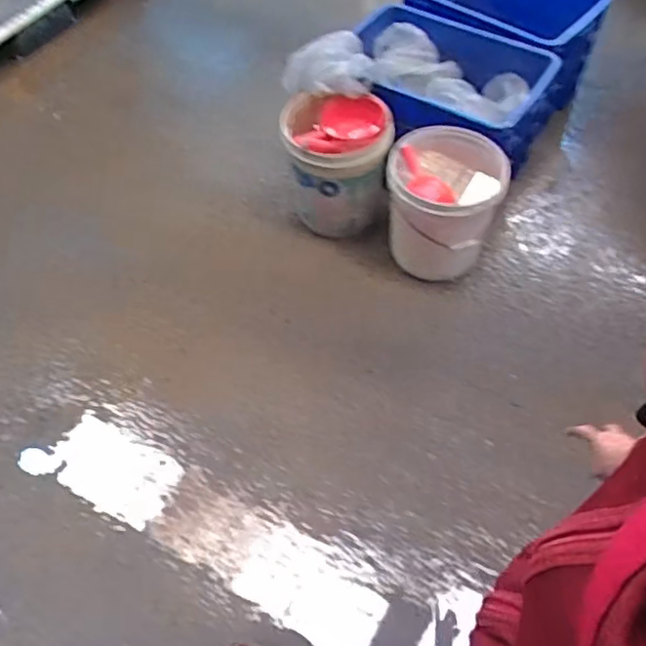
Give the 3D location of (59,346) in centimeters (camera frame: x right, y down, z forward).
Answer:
(-79.0, 7.2, 179.9)

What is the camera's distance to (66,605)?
1419 millimetres

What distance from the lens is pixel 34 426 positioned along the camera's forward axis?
166.7cm

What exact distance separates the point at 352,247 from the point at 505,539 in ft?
3.333

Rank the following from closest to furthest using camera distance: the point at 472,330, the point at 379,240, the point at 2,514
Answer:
the point at 2,514, the point at 472,330, the point at 379,240

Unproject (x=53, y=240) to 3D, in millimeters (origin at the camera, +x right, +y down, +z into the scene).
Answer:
(-905, -277, 2018)

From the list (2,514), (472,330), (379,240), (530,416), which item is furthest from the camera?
(379,240)

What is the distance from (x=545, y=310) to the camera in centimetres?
189.2

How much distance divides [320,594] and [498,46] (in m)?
1.961

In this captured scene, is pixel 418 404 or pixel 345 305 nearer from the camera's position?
pixel 418 404

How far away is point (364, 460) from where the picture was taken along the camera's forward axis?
1579mm

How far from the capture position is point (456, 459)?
1.580 m

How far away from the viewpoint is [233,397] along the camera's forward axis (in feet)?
5.518

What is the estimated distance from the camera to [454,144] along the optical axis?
1839 mm

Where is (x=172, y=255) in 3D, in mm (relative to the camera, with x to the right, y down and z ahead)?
(-493, -222, 1968)

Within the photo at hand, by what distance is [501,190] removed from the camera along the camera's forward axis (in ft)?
5.894

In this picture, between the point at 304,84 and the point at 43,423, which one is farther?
the point at 304,84

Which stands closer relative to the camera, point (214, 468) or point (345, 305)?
point (214, 468)

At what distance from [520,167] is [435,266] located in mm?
623

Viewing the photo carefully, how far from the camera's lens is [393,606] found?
4.456ft

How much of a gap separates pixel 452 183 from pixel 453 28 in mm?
820

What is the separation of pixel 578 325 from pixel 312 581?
110.9 cm

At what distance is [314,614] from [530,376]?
0.882 metres
